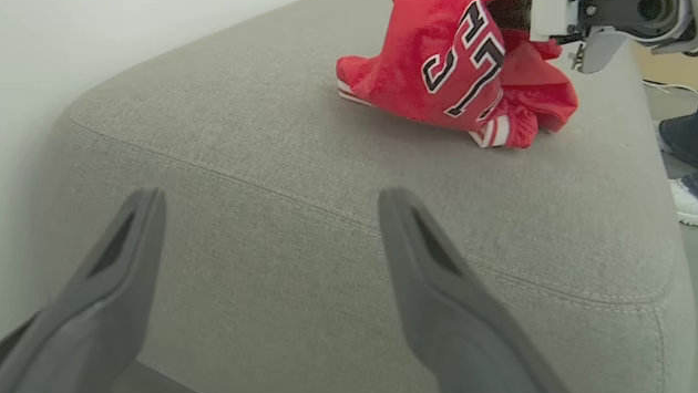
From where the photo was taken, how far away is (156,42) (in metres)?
0.609

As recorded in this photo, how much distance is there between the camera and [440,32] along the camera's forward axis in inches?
14.13

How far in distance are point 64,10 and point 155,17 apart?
13.4 centimetres

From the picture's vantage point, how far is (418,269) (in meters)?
0.088

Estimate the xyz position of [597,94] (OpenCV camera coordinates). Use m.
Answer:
(0.247, -0.103, 0.561)

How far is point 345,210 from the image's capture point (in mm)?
374

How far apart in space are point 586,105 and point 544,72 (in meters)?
0.161

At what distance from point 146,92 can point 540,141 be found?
0.332 meters

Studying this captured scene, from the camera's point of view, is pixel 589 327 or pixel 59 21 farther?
pixel 59 21

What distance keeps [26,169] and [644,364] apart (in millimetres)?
531

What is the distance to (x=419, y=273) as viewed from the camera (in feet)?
0.289

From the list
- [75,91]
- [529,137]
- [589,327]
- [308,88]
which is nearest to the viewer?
[589,327]

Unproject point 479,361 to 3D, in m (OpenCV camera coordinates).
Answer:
(0.016, 0.021, 0.075)

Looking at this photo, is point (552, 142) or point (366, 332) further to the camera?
point (552, 142)

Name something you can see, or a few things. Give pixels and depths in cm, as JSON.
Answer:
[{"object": "red garment", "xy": [392, 62], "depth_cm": 37.2}]

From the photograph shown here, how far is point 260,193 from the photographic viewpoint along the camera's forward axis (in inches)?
15.18

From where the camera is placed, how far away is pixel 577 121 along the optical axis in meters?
0.493

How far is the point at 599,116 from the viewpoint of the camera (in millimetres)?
517
